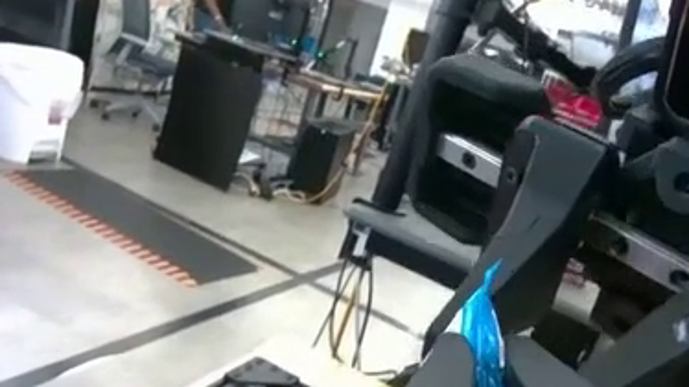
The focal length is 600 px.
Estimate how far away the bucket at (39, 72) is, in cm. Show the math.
True size: about 62.1 cm
Edge pixels: (35, 46), (35, 157)
Size in pixels = 157 - 46 = 111 px
Distance = focal length * true size / size in pixels = 600 * 62.1 / 111 = 335.7 cm
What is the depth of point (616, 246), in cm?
17.8
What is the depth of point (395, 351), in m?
2.737
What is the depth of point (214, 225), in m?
3.499
